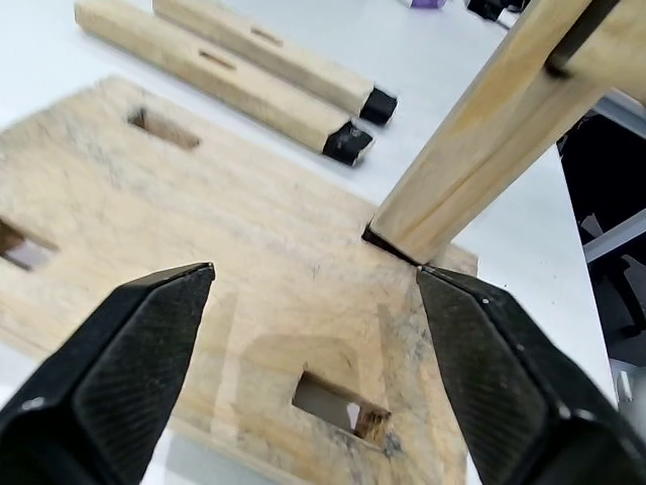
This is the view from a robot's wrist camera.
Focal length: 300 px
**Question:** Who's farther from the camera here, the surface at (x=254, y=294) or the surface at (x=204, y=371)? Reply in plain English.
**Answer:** Probably the surface at (x=254, y=294).

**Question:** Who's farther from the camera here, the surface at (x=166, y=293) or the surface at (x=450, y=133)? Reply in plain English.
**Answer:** Probably the surface at (x=450, y=133).

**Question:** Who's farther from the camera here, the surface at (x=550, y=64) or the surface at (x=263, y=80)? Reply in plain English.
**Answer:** Probably the surface at (x=263, y=80).

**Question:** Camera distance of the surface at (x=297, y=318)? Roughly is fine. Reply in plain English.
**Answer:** Approximately 12 cm.

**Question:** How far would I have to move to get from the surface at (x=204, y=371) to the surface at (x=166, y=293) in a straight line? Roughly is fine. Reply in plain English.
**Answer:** The distance is about 4 cm.

